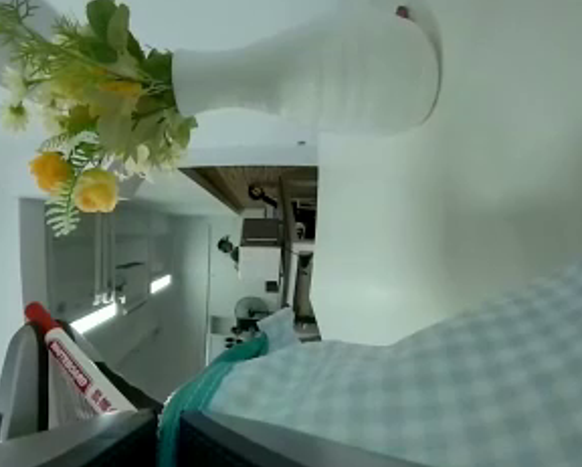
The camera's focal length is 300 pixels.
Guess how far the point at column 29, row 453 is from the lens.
1.8 inches
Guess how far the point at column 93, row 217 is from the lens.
126.3 inches
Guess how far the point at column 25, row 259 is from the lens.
47.1 inches
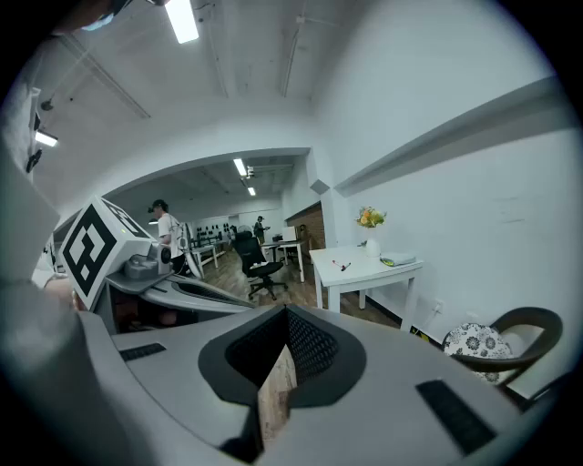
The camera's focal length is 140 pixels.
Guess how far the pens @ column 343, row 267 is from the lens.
29.0 inches
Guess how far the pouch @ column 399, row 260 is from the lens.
23.3 inches
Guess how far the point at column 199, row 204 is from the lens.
188.0 inches
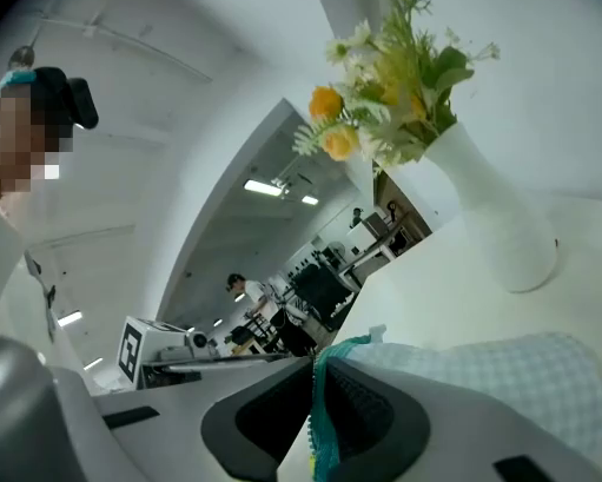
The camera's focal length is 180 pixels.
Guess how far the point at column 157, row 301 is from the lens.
93.9 inches
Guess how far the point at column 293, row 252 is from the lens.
193.0 inches
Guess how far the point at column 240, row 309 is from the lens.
173.9 inches
